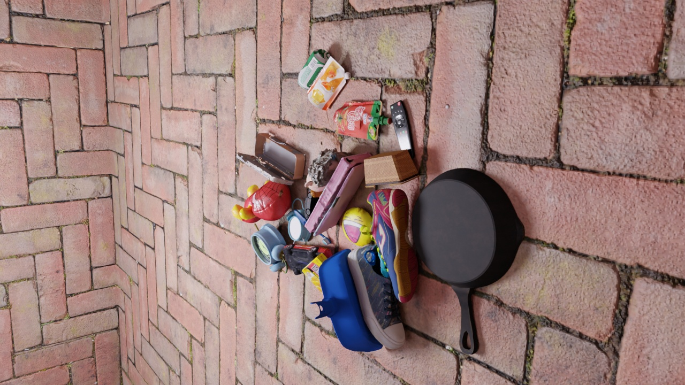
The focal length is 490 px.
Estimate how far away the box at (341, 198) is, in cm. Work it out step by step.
Edges: (360, 153), (314, 236)
Actual span across the view ≈ 21.9 cm
Apparent span = √((360 - 314)² + (236 - 153)²) = 95 px
Depth = focal length × actual span / apparent span = 490 × 21.9 / 95 = 113.0 cm
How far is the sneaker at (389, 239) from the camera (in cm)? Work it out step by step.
Edges: (384, 188), (403, 303)
Actual span across the view ≈ 24.2 cm
Apparent span = √((403 - 384)² + (303 - 188)²) = 117 px
Depth = focal length × actual span / apparent span = 490 × 24.2 / 117 = 101.4 cm
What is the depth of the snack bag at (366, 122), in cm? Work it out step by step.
Edges: (333, 119), (391, 119)
Actual span across the view ≈ 12.9 cm
Apparent span = 391 - 333 = 58 px
Depth = focal length × actual span / apparent span = 490 × 12.9 / 58 = 109.0 cm
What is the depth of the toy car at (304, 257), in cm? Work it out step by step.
Edges: (282, 250), (333, 253)
Actual span across the view ≈ 13.2 cm
Apparent span = √((333 - 282)² + (253 - 250)²) = 51 px
Depth = focal length × actual span / apparent span = 490 × 13.2 / 51 = 126.8 cm
